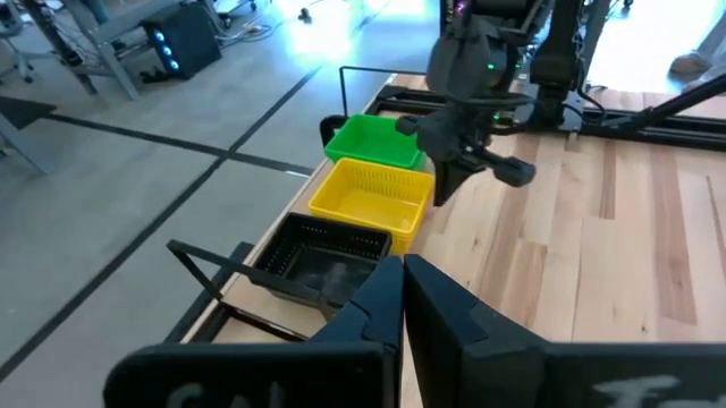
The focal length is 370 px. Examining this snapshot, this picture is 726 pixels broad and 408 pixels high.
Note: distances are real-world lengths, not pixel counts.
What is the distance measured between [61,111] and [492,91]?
403.2cm

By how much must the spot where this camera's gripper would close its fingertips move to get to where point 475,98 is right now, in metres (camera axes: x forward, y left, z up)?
(0.250, -0.097, 0.127)

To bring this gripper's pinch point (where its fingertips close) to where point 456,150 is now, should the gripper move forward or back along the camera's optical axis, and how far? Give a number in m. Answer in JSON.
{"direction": "forward", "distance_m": 0.284}

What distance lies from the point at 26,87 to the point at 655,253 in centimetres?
501.6

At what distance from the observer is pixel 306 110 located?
265.3 cm

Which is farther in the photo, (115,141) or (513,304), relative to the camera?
(115,141)

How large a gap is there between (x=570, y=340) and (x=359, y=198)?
1.171ft

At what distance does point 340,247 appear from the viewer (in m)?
0.52

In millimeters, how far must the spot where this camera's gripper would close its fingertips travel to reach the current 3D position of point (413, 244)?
490

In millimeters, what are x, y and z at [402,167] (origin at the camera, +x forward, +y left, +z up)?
(555, -53, 61)

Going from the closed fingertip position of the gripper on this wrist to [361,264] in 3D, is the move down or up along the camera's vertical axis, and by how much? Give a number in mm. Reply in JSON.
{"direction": "down", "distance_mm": 61}

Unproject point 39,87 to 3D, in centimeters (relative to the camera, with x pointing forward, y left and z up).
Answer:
(356.8, 321.4, 117.5)

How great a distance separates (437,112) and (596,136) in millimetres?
468

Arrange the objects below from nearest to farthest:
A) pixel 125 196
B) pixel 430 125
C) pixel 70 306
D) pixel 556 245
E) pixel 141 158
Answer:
pixel 430 125
pixel 556 245
pixel 70 306
pixel 125 196
pixel 141 158

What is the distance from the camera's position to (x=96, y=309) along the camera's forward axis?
1659 millimetres

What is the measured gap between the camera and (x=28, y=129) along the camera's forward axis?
9.885ft

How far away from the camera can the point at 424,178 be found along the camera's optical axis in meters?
0.55

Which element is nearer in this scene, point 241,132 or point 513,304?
point 513,304

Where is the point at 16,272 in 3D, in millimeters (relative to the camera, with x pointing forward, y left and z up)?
(1899, 1829, -340)

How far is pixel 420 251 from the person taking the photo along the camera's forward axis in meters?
0.58

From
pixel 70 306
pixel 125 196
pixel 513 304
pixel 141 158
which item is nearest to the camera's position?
pixel 513 304

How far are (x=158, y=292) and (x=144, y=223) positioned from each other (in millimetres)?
537

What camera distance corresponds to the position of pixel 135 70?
3396 millimetres

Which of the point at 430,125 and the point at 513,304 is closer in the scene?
the point at 430,125

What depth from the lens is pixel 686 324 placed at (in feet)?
1.48

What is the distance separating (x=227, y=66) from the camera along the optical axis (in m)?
3.40

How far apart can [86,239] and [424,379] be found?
2476 millimetres
